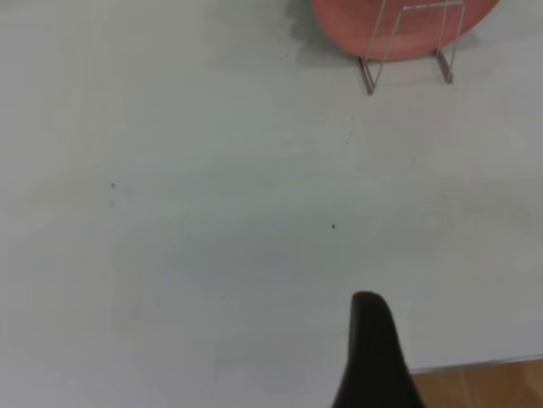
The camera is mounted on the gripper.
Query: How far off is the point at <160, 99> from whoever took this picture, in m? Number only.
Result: 0.558
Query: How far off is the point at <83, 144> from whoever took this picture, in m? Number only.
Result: 0.533
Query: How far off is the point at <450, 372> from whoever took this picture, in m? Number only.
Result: 0.424
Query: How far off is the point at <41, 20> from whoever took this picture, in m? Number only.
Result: 0.615
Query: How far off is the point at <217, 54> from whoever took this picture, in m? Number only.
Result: 0.586
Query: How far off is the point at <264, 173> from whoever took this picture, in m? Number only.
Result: 0.513
